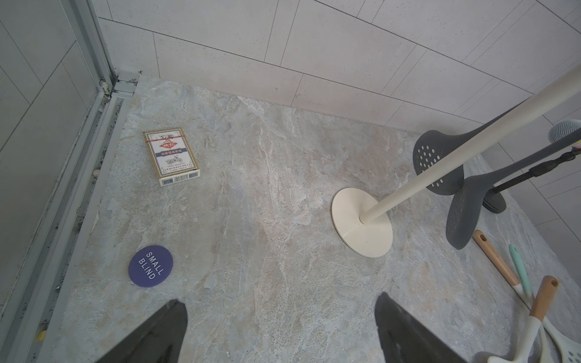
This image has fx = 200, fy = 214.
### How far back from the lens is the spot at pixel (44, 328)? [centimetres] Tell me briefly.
21.4 centimeters, roughly.

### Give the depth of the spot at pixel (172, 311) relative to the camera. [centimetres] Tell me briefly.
About 8.3 centimeters.

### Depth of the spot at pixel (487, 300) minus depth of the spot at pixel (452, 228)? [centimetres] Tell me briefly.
Something like 13.0 centimeters.

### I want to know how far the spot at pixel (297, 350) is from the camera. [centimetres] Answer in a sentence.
I'd say 26.0 centimeters.

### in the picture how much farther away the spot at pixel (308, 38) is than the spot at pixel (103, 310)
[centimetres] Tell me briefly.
20.1 centimeters.

